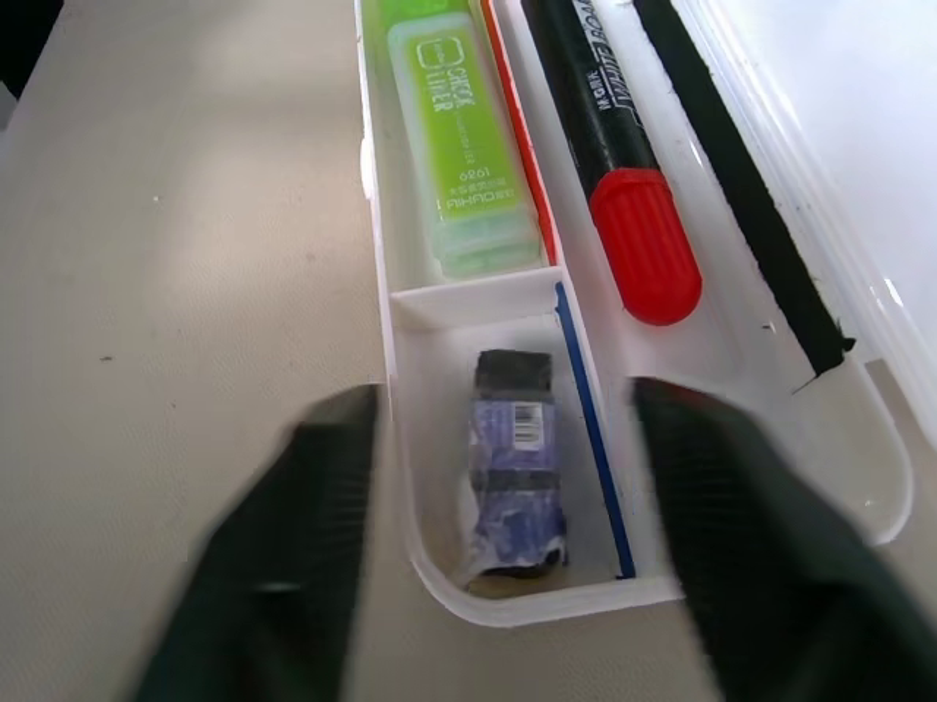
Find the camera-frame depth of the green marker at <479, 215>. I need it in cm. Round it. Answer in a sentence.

Measured from the camera, the green marker at <479, 215> is 12 centimetres away.

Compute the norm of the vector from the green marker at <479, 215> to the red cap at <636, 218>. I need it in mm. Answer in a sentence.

The estimated distance from the red cap at <636, 218> to the green marker at <479, 215> is 33 millimetres.

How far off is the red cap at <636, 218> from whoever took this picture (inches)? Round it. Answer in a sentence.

Measured from the camera, the red cap at <636, 218> is 5 inches away.

